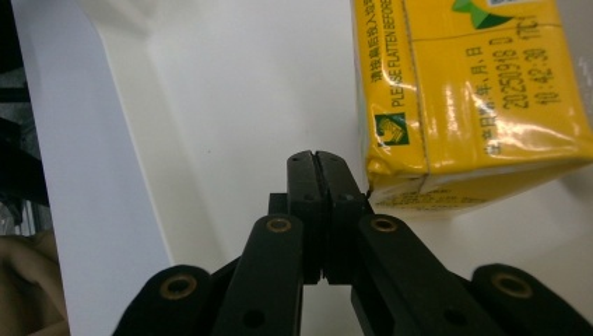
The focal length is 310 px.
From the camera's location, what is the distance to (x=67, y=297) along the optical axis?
7.74 inches

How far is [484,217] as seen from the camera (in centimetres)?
14.5

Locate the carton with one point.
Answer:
(477, 98)

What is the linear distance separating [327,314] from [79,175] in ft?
0.650

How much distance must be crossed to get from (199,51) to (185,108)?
0.045 metres

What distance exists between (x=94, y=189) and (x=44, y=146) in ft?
0.225

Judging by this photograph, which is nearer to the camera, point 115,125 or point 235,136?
point 235,136

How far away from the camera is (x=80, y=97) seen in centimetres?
23.8

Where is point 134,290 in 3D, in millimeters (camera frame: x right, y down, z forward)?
(-99, 75, 185)

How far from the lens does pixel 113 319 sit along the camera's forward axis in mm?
184

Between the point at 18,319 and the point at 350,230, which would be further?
the point at 18,319

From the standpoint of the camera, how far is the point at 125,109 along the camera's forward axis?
0.611ft

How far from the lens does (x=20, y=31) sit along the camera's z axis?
0.278 meters

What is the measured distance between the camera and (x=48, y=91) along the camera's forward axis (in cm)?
25.0

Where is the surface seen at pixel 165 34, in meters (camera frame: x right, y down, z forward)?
(-0.099, -0.101, 0.230)

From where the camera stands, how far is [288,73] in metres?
0.194

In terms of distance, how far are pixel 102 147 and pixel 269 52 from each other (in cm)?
13.9

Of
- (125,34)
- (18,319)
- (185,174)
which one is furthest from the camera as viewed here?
(18,319)
